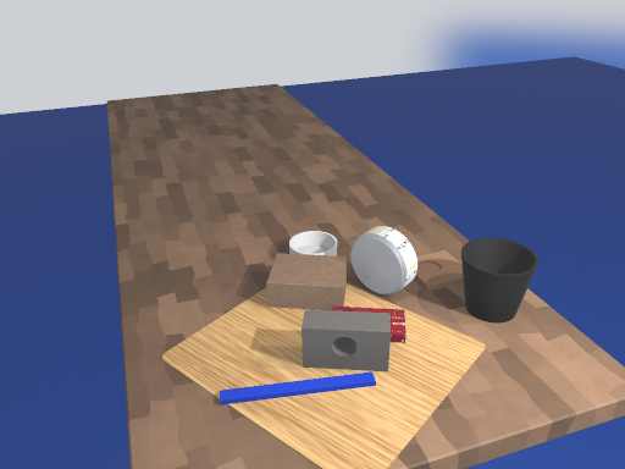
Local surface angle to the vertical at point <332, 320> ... 90 degrees
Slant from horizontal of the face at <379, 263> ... 90 degrees
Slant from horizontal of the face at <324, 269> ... 0 degrees
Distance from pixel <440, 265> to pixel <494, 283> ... 14.2cm
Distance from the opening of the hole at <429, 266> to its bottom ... 0.4cm
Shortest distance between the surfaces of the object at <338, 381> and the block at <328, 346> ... 0.7cm
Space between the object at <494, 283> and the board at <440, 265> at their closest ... 2.7cm
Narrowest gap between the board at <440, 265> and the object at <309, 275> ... 8.7cm
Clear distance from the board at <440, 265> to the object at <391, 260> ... 2.4cm
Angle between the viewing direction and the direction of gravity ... 61 degrees
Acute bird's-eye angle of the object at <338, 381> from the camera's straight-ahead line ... 82 degrees
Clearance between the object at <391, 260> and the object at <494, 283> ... 5.4cm
